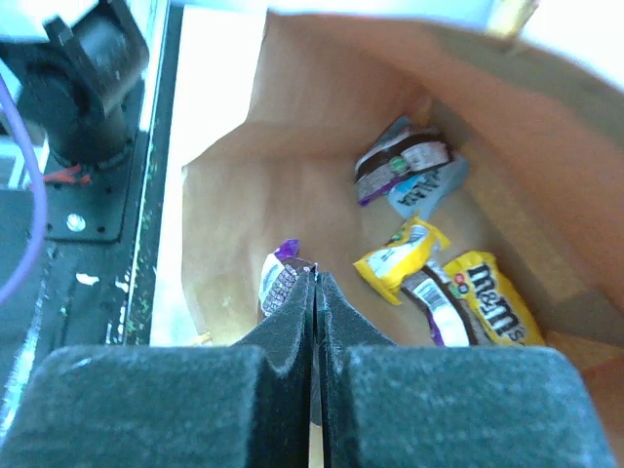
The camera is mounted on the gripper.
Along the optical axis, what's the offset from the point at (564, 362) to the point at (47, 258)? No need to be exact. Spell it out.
Twenty-eight centimetres.

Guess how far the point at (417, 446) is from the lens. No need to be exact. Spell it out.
Three centimetres.

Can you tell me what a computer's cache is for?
A cache keeps frequently used data close at hand so it can be reached more quickly.

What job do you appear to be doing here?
I seem to be picking small wrapped items out of a cardboard box or bag.

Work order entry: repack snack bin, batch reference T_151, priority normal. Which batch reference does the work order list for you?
The work order lists batch reference T_151.

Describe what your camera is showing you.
My dark gripper fingers reach towards an open brown container holding several small, colourful wrapped packets, with dark equipment and a purple cable off to the left.

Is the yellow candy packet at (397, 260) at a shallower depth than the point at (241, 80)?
Yes.

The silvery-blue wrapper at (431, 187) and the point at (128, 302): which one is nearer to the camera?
The point at (128, 302).

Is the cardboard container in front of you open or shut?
It is open, so its contents can be seen.

